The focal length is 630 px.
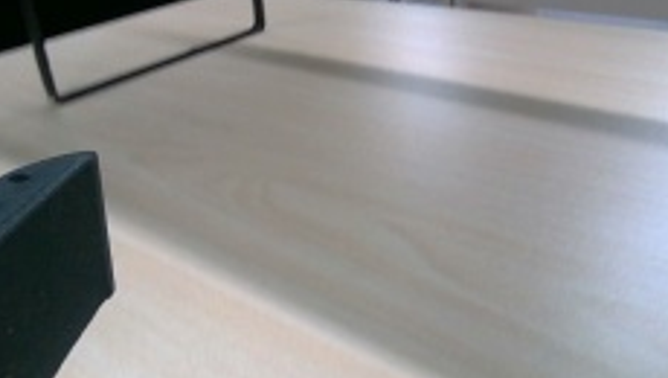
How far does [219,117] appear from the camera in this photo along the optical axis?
417 mm

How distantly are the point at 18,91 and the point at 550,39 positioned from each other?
432 millimetres

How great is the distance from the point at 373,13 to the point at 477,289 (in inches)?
16.95

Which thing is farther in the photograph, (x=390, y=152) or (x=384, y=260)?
(x=390, y=152)

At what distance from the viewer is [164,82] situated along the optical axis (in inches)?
19.00

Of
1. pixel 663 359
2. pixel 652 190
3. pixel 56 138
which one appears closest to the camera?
pixel 663 359

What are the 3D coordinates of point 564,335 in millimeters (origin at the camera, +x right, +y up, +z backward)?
(82, -51, -226)

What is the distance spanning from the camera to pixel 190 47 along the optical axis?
556 mm

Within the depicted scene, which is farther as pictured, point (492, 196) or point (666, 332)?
point (492, 196)

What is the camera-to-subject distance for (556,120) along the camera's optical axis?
1.258ft

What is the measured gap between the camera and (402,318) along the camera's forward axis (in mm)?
241

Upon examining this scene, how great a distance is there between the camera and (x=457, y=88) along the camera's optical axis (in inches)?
17.21

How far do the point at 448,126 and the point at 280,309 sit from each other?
184 millimetres

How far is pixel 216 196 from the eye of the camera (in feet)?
1.079

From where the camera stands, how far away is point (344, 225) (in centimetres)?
29.8

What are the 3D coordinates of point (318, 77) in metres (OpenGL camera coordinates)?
(-0.012, 0.085, -0.472)

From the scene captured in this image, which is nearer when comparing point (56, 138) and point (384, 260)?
point (384, 260)

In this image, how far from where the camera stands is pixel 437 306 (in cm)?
24.5

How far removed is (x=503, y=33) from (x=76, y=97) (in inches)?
13.98

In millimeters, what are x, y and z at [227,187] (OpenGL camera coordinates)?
(-55, 1, -336)

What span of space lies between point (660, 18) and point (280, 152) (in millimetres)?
1434

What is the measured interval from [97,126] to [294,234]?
0.633 ft

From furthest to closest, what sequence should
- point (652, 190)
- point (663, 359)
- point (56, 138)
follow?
point (56, 138) > point (652, 190) > point (663, 359)
